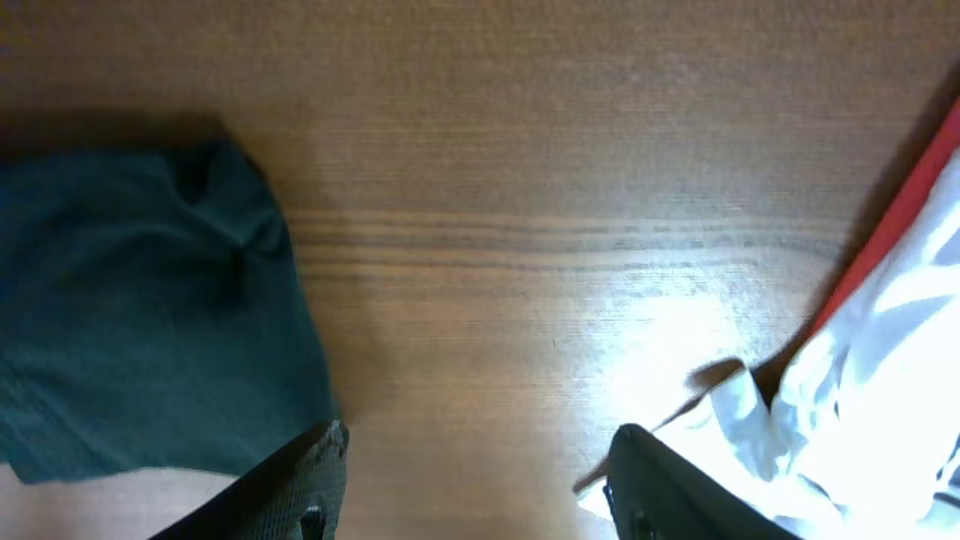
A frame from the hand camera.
Compute the distance between the fingertips and the dark fabric located at 165,365. Give it in m. 0.217 m
